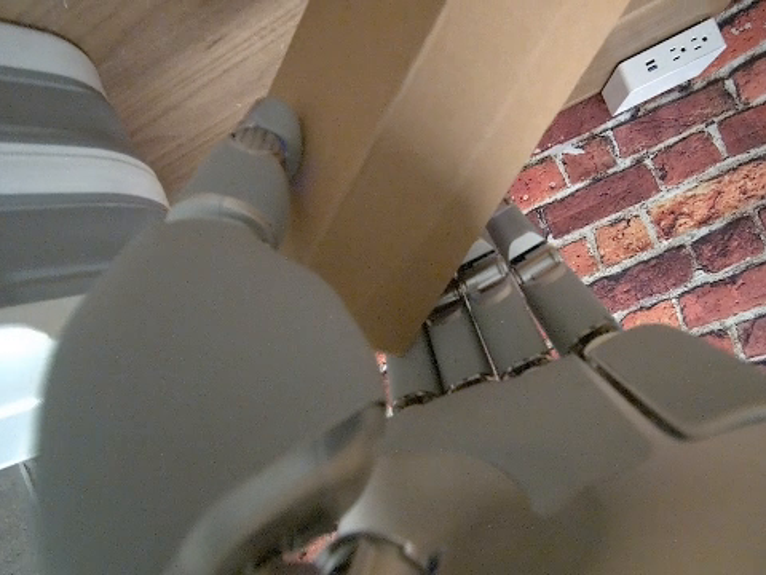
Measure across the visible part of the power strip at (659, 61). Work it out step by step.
True size ≈ 6.4 cm
Edges: (652, 46), (672, 86)
Size in pixels = √((672 - 652)² + (86 - 46)²) = 45 px
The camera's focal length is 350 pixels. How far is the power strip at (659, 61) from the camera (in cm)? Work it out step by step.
Distance = focal length × true size / size in pixels = 350 × 6.4 / 45 = 49.8 cm
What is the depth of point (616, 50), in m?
0.488
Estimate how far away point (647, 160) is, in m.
0.586
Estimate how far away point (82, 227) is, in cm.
17.4
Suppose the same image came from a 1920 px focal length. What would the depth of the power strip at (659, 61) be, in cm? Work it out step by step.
Distance = focal length × true size / size in pixels = 1920 × 6.4 / 45 = 273.1 cm
